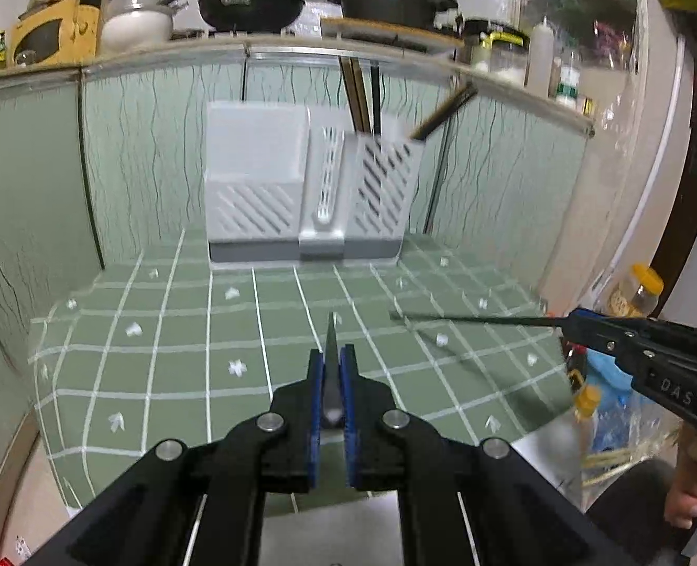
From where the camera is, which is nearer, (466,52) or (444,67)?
(444,67)

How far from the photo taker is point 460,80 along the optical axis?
0.57 m

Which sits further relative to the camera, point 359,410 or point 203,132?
point 203,132

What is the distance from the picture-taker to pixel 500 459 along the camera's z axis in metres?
0.06

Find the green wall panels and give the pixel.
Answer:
(14,186)

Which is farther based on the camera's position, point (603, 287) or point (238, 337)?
point (603, 287)

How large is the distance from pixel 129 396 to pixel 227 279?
173 mm

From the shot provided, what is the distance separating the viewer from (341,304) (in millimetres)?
332

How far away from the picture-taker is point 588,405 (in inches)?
18.88

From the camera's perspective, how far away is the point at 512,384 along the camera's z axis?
10.63 inches

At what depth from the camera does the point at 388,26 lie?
2.088ft

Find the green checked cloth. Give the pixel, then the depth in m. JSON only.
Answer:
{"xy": [161, 312], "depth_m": 0.276}

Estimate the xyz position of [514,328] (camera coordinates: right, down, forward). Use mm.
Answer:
(197, 54, 343)

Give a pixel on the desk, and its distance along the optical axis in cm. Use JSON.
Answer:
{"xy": [182, 354], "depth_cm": 24.0}

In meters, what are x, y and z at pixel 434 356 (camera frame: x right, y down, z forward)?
(0.081, 0.068, 0.289)

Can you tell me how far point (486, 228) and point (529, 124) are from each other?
0.30 metres

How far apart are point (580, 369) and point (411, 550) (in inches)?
30.11

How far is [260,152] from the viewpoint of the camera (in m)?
0.31

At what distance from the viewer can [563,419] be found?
0.23m

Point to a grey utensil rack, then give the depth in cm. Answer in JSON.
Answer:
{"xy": [303, 192], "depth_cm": 33.3}
